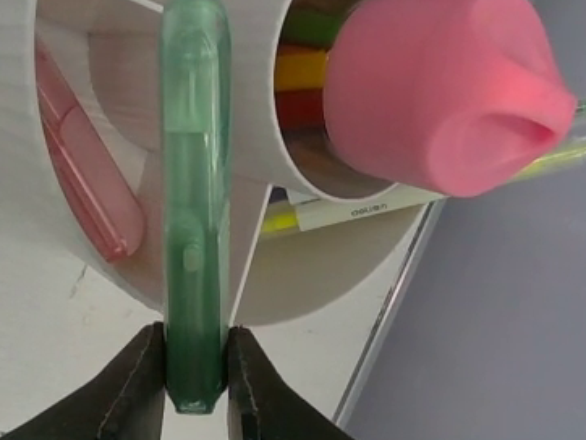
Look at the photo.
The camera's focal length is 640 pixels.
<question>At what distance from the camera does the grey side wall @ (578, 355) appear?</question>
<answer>Approximately 359 millimetres.</answer>
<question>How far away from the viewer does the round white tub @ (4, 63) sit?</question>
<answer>Approximately 139 millimetres.</answer>
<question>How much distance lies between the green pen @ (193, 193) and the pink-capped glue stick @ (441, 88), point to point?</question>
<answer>Approximately 50 millimetres.</answer>
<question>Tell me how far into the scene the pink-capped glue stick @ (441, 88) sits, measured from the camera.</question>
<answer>Approximately 122 millimetres.</answer>
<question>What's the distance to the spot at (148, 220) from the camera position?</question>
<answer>Approximately 218 millimetres.</answer>
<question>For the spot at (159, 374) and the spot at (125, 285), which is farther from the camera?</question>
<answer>The spot at (125, 285).</answer>
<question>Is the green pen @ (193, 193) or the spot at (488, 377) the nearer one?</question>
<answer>The green pen @ (193, 193).</answer>
